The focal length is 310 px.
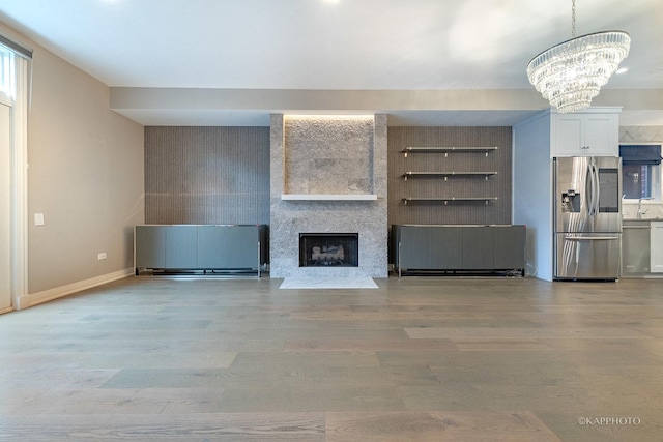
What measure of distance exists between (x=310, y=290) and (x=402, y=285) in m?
1.30

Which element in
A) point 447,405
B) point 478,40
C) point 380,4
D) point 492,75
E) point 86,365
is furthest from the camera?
point 492,75

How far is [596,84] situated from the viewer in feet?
8.98

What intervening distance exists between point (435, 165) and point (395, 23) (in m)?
3.01

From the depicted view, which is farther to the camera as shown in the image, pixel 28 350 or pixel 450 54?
pixel 450 54

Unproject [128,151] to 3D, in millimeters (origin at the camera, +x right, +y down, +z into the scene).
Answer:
(-3352, -1149, 5184)

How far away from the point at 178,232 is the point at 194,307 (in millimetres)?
2172

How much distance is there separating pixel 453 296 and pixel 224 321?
2568 millimetres

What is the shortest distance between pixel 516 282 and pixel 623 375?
294 cm

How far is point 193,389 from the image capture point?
64.6 inches

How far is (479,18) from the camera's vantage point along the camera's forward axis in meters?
3.02

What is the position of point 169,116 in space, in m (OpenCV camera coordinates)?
(-2.60, -1.68, 5.02)

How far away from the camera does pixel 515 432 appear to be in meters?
1.32

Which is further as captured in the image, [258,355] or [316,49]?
[316,49]

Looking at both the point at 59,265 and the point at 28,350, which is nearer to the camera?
the point at 28,350

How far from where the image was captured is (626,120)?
5199mm

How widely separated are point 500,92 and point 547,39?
1352 millimetres

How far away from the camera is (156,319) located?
2857mm

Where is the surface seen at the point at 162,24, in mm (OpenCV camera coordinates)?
(-1691, -1965, 3127)

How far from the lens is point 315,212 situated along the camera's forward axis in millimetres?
5000

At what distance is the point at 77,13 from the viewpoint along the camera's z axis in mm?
2984

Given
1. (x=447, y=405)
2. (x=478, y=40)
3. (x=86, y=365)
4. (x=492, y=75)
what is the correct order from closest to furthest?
(x=447, y=405)
(x=86, y=365)
(x=478, y=40)
(x=492, y=75)

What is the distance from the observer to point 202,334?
2449 millimetres
